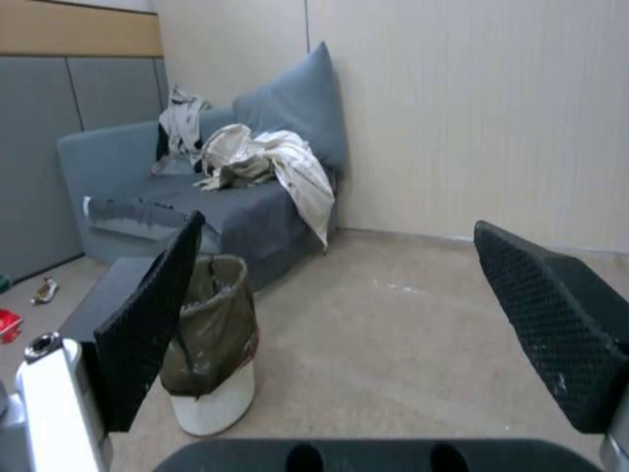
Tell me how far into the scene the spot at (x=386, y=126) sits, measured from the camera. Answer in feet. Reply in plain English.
Somewhere near 4.8 feet.

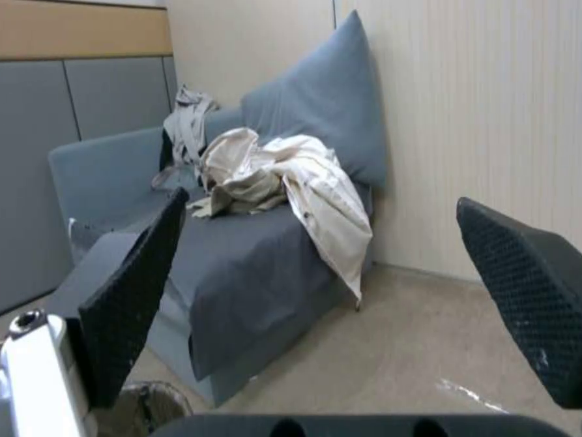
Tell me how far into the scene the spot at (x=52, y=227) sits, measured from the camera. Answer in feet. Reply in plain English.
Somewhere near 5.4 feet.

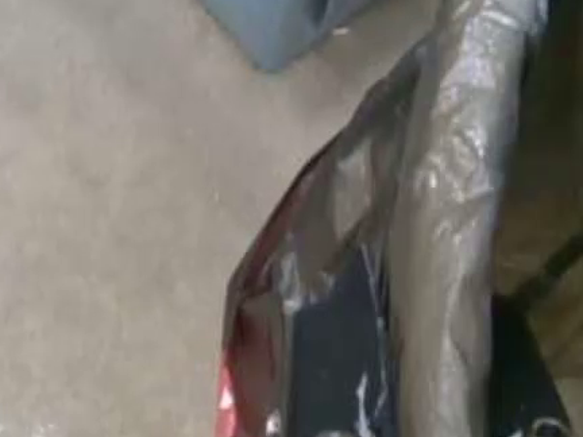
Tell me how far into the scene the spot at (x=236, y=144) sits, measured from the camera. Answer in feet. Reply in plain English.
Somewhere near 2.0 feet.

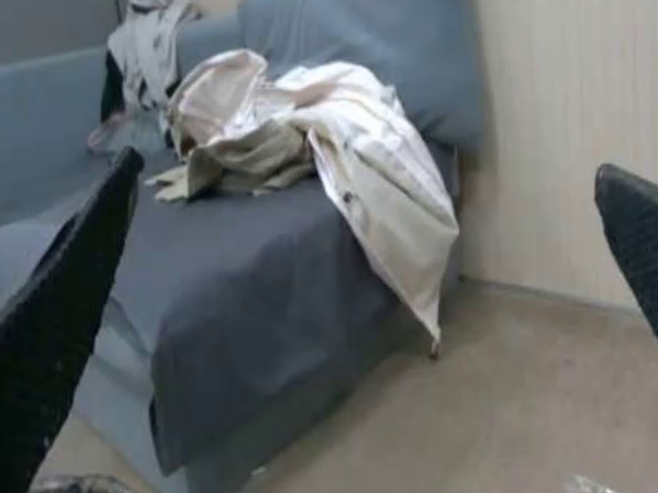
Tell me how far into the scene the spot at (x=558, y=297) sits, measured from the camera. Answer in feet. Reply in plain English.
Somewhere near 3.7 feet.

